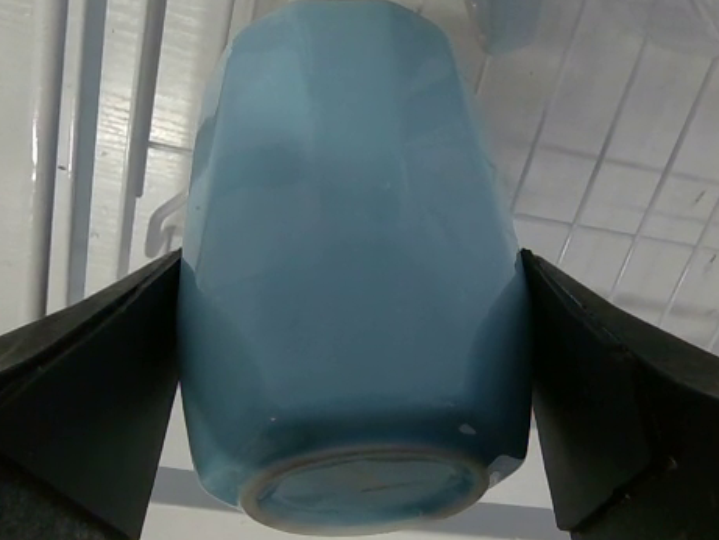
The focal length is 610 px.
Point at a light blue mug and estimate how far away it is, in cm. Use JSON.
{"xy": [354, 303], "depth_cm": 10.4}
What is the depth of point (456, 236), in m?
0.116
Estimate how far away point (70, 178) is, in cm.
25.5
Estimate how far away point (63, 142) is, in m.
0.249
